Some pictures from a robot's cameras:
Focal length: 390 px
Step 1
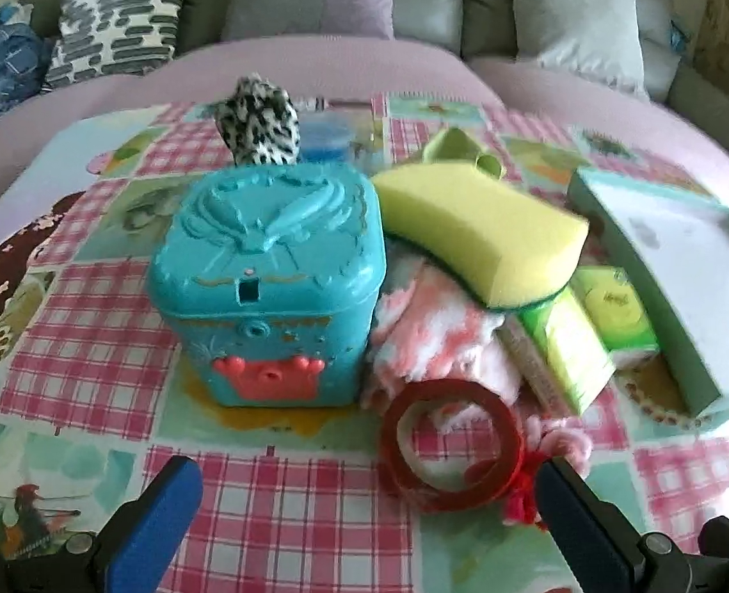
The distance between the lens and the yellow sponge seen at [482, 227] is 15 centimetres.
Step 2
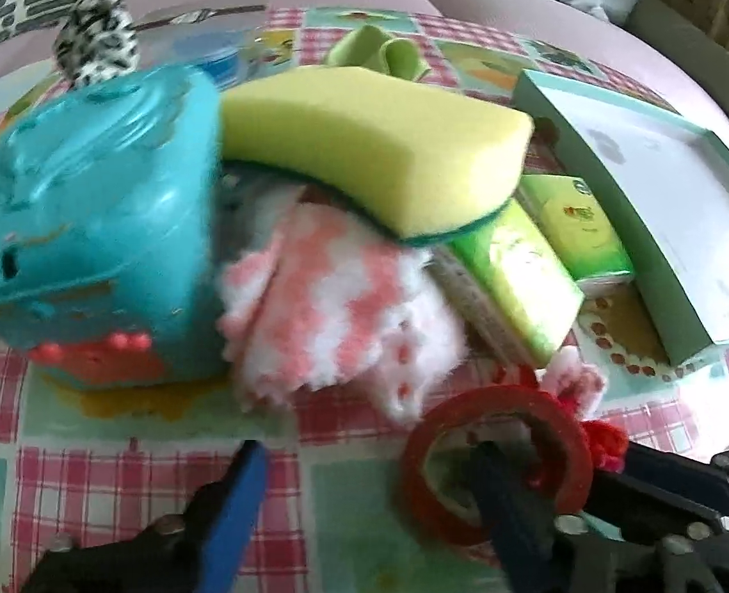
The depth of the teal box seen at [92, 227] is 6 centimetres.
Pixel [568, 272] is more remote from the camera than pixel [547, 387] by 3 centimetres.
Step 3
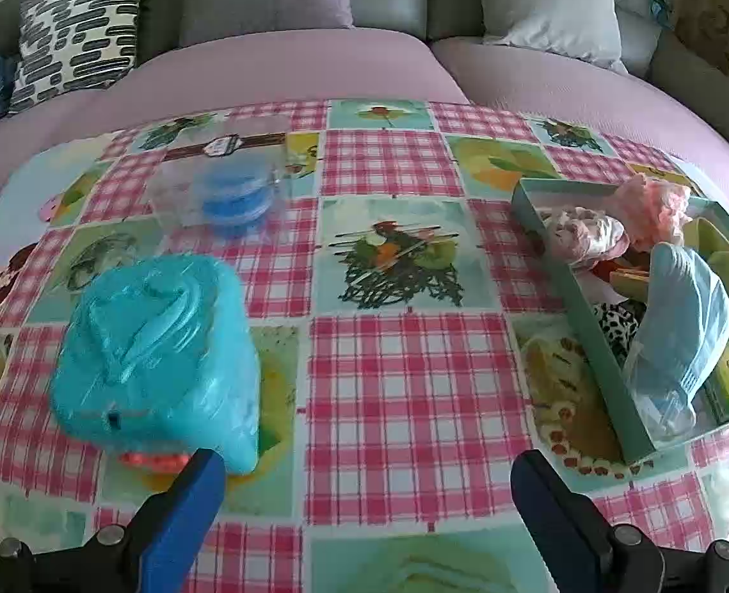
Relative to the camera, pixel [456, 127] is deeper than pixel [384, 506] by 24 centimetres.
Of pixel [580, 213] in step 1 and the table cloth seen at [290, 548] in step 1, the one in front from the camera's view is the table cloth seen at [290, 548] in step 1.
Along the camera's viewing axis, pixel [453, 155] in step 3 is 37 centimetres out.
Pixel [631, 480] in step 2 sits 9 centimetres from the camera.
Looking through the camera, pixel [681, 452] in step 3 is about 18 centimetres away.
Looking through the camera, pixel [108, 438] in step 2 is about 12 centimetres away.
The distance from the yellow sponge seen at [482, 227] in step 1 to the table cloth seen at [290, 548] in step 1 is 15 centimetres.
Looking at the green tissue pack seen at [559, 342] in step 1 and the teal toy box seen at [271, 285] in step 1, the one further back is the green tissue pack.
